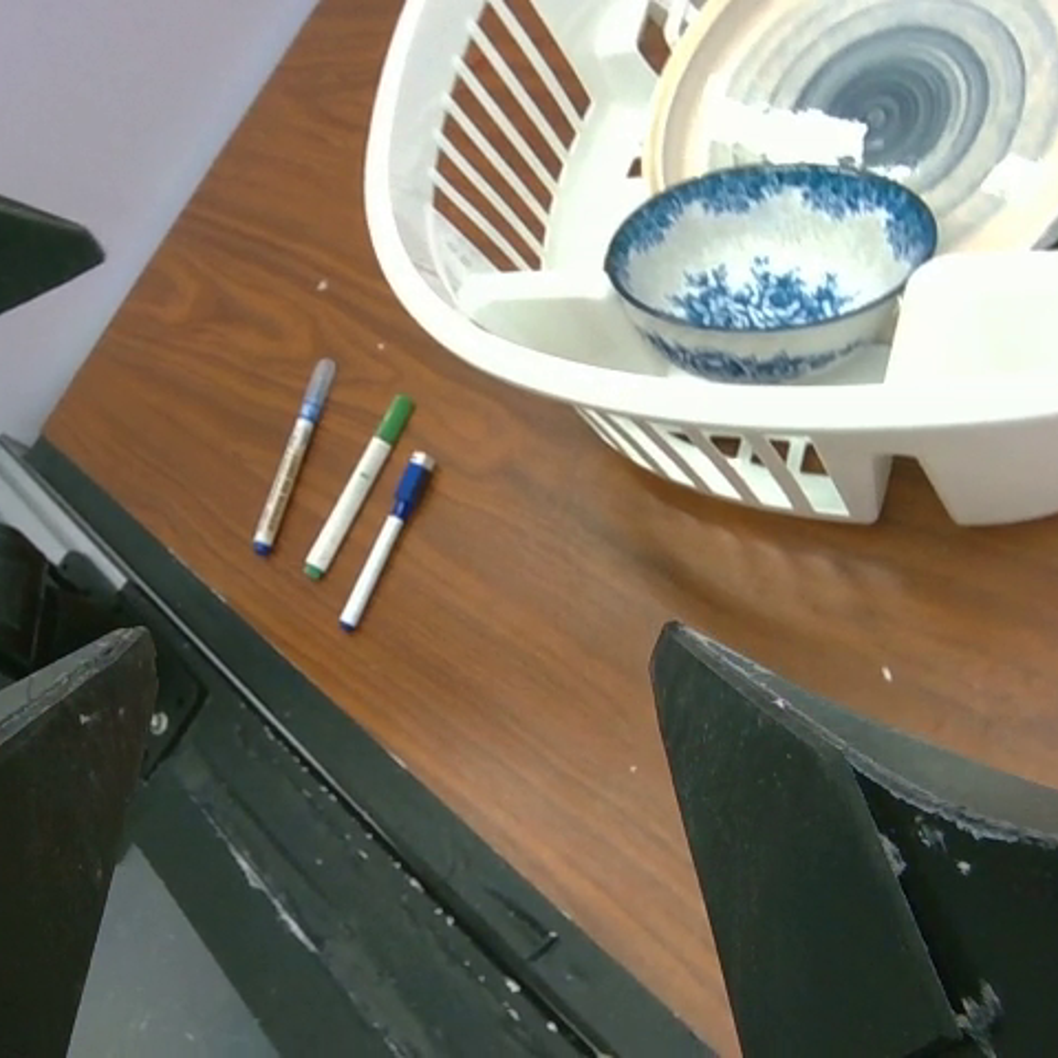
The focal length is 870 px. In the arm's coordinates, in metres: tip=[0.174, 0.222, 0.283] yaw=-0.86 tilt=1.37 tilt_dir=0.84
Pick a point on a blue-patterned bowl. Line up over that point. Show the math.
Blue-patterned bowl: at (754, 274)
Where the gripper would land: (756, 832)
Offset right in the image ≈ 0.051 m
Offset up in the image ≈ 0.226 m
Image right, in the arm's axes = (cos(yaw), sin(yaw)) = (cos(-0.86), sin(-0.86)) = (0.652, -0.758)
Image up, in the arm's axes = (-sin(yaw), cos(yaw)) = (0.758, 0.652)
Move = offset right · image right + offset up · image up = 0.051 · (0.652, -0.758) + 0.226 · (0.758, 0.652) = (0.205, 0.109) m
New position = tip + move = (0.174, 0.222) + (0.205, 0.109) = (0.379, 0.331) m
Length of the move = √(0.205² + 0.109²) = 0.232 m
Lined up already (within 0.02 m)? 0.232 ≥ 0.02, so no
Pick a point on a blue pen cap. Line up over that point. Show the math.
Blue pen cap: at (422, 463)
Where the gripper would land: (756, 832)
Offset right in the image ≈ -0.143 m
Offset up in the image ≈ 0.209 m
Image right, in the arm's axes = (cos(yaw), sin(yaw)) = (cos(-0.86), sin(-0.86)) = (0.652, -0.758)
Image up, in the arm's axes = (-sin(yaw), cos(yaw)) = (0.758, 0.652)
Move = offset right · image right + offset up · image up = -0.143 · (0.652, -0.758) + 0.209 · (0.758, 0.652) = (0.065, 0.245) m
New position = tip + move = (0.174, 0.222) + (0.065, 0.245) = (0.239, 0.467) m
Length of the move = √(0.065² + 0.245²) = 0.253 m
Lined up already (within 0.02 m)? 0.253 ≥ 0.02, so no
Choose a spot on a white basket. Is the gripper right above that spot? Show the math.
White basket: at (979, 395)
Where the gripper would land: (756, 832)
Offset right in the image ≈ 0.103 m
Offset up in the image ≈ 0.076 m
Image right, in the arm's axes = (cos(yaw), sin(yaw)) = (cos(-0.86), sin(-0.86)) = (0.652, -0.758)
Image up, in the arm's axes = (-sin(yaw), cos(yaw)) = (0.758, 0.652)
Move = offset right · image right + offset up · image up = 0.103 · (0.652, -0.758) + 0.076 · (0.758, 0.652) = (0.125, -0.029) m
New position = tip + move = (0.174, 0.222) + (0.125, -0.029) = (0.299, 0.193) m
Length of the move = √(0.125² + (-0.029)²) = 0.128 m
Lined up (within 0.02 m)? 0.128 ≥ 0.02, so no
